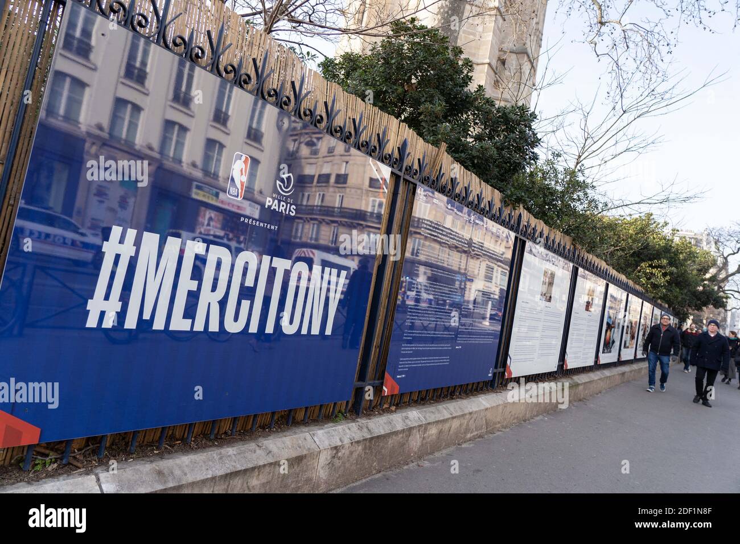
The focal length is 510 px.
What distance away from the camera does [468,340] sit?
6.17m

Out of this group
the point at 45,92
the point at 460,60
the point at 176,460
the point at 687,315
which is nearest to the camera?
the point at 45,92

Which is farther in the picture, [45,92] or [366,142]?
[366,142]

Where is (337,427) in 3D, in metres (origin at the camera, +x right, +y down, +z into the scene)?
(-0.26, 1.24, 4.09)

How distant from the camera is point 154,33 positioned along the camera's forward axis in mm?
2762

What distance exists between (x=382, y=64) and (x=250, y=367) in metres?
8.36

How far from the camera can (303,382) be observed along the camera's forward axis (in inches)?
153

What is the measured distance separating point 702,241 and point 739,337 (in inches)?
1904

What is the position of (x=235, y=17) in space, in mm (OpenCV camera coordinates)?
(-874, -1653, 3322)

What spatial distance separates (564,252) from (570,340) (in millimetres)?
2102

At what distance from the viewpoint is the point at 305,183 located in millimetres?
3621

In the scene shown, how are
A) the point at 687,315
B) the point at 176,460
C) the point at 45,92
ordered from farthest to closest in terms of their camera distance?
the point at 687,315, the point at 176,460, the point at 45,92

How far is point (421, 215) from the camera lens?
16.4 ft

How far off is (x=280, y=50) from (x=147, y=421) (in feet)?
8.59

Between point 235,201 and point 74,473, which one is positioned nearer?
point 74,473

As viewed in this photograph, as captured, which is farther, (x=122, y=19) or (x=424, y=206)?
(x=424, y=206)

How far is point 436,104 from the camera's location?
9.63m

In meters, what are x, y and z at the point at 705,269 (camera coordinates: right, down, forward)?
(22.80, -0.17, 34.78)

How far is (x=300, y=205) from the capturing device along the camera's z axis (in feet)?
11.8

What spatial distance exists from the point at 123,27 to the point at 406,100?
8.26m

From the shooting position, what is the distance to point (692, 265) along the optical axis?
29.0m

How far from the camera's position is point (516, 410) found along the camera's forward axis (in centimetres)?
712

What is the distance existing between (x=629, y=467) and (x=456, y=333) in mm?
2392
